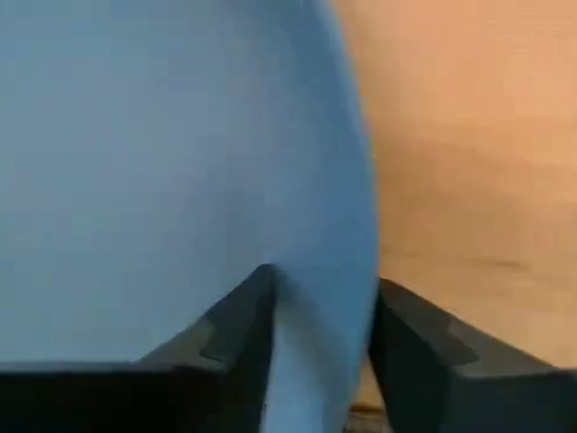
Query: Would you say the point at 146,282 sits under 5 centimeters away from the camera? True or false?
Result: false
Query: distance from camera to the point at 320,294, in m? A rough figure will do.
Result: 0.10
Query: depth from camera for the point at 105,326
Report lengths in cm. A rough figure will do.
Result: 12
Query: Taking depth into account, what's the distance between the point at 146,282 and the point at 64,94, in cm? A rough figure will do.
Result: 6
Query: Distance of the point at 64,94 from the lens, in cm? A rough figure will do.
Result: 10
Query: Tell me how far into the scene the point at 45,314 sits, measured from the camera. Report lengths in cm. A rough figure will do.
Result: 13
